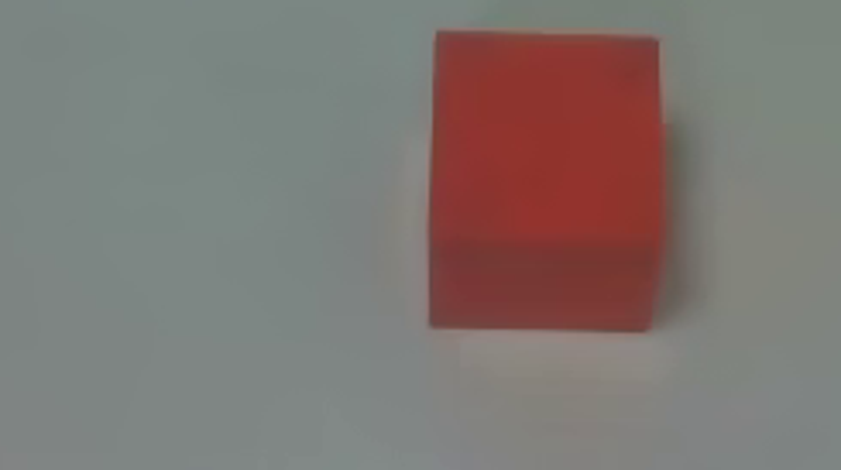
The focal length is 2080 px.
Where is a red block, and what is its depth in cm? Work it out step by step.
Location: (550, 183)
Opposite edges: (544, 326), (551, 34)
Size in the image = √((551 − 544)² + (326 − 34)²) = 292 px
Real size ≈ 5.3 cm
Depth = focal length × real size / size in the image = 2080 × 5.3 / 292 = 37.8 cm
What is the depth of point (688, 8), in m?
0.42
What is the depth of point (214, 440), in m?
0.37
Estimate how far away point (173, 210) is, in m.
0.40
